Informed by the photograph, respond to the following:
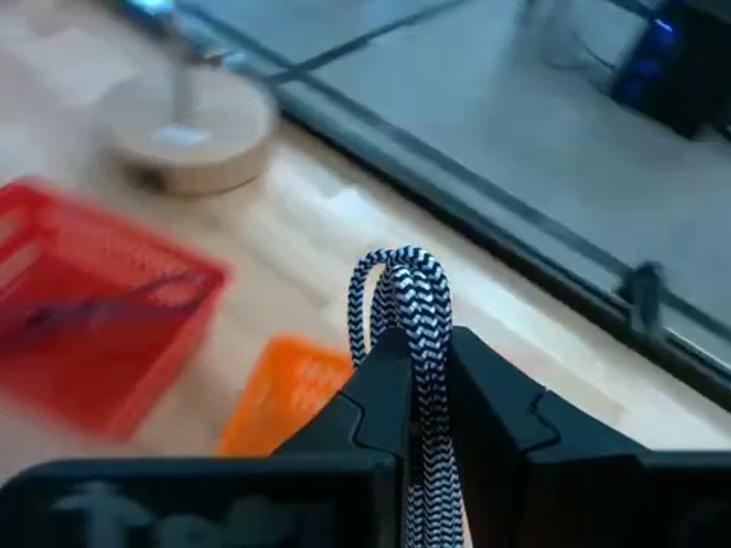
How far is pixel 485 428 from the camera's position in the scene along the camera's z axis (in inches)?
3.05

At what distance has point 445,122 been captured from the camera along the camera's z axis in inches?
80.98

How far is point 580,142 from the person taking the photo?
210.5cm

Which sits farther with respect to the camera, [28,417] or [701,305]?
[701,305]

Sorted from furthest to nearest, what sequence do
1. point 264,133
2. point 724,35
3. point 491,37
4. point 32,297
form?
point 491,37, point 724,35, point 264,133, point 32,297

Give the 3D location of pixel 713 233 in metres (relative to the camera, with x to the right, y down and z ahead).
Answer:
(1.341, -0.155, 1.829)

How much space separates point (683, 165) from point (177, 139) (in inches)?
91.87

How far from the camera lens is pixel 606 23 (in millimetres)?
2673

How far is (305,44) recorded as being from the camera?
2.272 metres

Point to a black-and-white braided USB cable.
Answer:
(405,299)

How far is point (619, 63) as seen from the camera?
2455 mm

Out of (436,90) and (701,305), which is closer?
(701,305)

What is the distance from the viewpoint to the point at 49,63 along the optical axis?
1.577 feet

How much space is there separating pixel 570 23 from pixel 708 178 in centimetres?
126.1

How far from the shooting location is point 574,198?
1.857 m

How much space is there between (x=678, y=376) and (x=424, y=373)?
34.3cm

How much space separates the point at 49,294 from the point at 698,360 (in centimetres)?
45.0

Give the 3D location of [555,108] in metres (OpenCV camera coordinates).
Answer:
(0.883, -0.768, 2.250)
